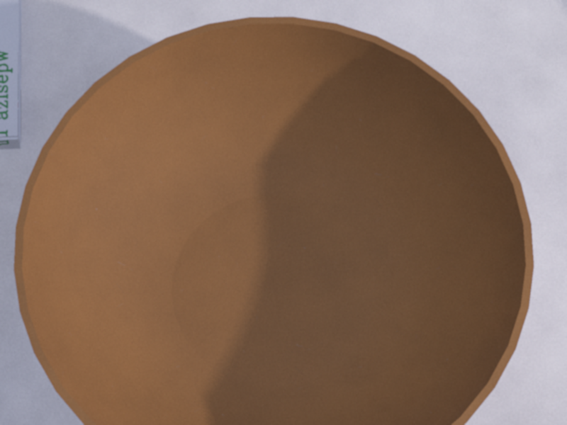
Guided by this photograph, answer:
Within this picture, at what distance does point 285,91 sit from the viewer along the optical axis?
0.733m

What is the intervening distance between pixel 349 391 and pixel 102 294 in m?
0.100

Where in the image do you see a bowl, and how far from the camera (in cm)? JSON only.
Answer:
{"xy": [273, 236], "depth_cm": 73.1}

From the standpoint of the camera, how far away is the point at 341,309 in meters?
0.720

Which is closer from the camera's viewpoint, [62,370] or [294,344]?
[62,370]

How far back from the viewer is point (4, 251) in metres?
0.732

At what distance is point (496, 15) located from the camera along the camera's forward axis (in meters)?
0.773

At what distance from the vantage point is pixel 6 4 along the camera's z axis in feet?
2.497

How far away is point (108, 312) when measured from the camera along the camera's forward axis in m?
0.709

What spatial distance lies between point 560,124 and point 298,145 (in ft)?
0.348

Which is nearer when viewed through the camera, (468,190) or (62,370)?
(62,370)

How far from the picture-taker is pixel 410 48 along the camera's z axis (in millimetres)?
767

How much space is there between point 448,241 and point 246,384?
0.307 ft

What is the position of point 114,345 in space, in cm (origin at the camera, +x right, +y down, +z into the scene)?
(-6.3, 4.9, 70.3)

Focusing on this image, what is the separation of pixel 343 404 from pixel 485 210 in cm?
8.9

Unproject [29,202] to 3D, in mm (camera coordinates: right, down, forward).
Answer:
(-92, -4, 687)

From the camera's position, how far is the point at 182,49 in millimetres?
716
